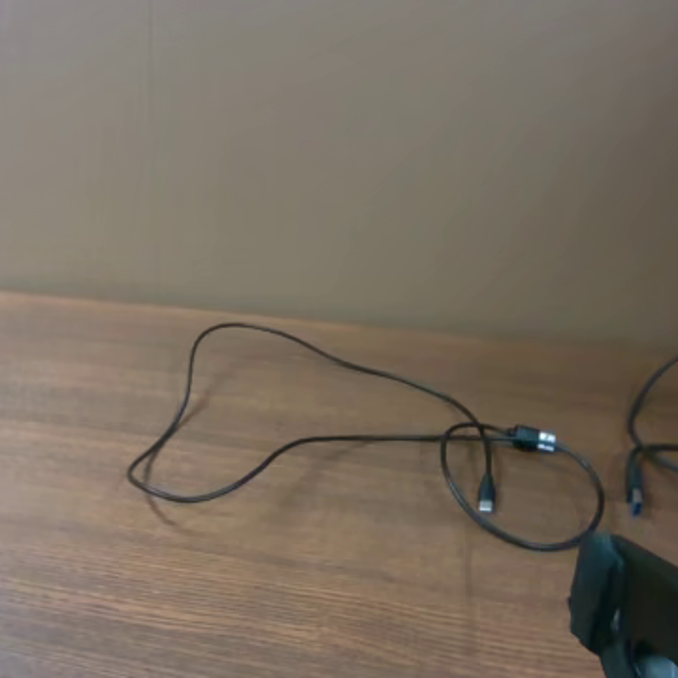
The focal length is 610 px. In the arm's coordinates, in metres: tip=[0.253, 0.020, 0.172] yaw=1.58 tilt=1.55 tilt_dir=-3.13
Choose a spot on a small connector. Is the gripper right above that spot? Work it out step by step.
Small connector: pixel (532, 439)
Going straight down, the gripper lands: below the picture
Error right in the picture ≈ 0.181 m
Error up in the picture ≈ 0.299 m
Picture right, in the arm's axes = (cos(yaw), sin(yaw)) = (cos(1.58), sin(1.58)) = (-0.009, 1.000)
Picture up, in the arm's axes = (-sin(yaw), cos(yaw)) = (-1.000, -0.009)
Move = error right × picture right + error up × picture up = 0.181 × (-0.009, 1.000) + 0.299 × (-1.000, -0.009) = (-0.301, 0.178) m
New position = tip + move = (0.253, 0.020) + (-0.301, 0.178) = (-0.048, 0.198) m
Length of the move = √((-0.301)² + 0.178²) = 0.350 m
Lined up (within 0.02 m)? 0.350 ≥ 0.02, so no
